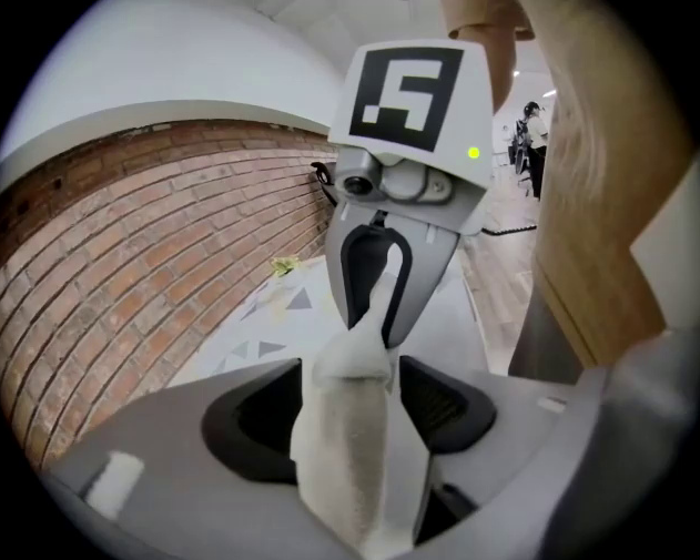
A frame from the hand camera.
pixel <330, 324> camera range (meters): 0.25
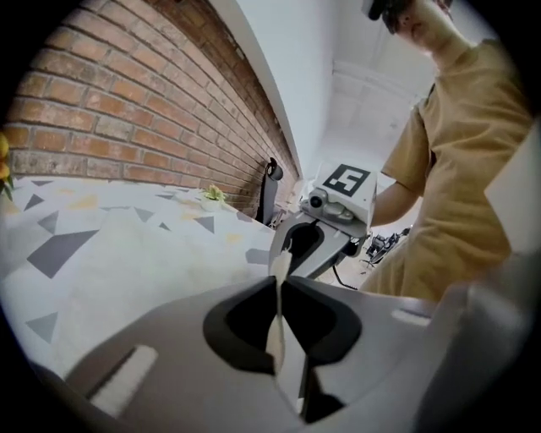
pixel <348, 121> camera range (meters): 2.13
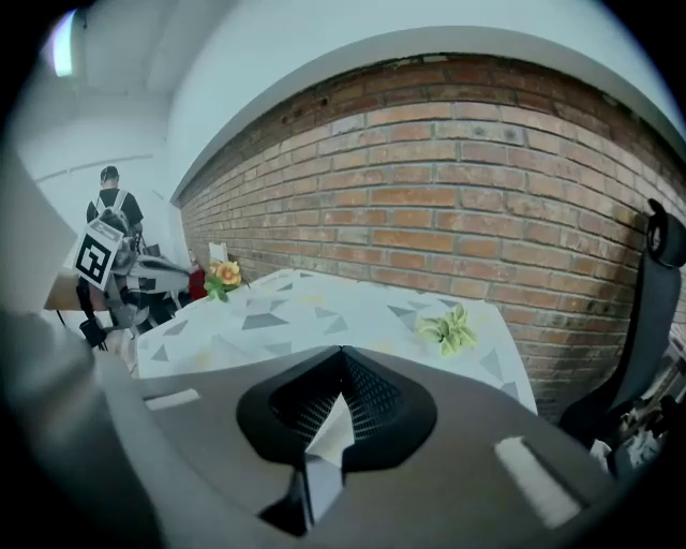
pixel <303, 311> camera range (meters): 0.39
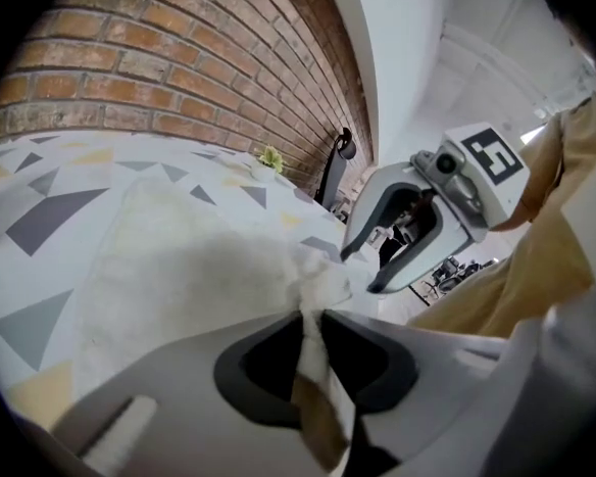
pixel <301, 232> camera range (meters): 0.27
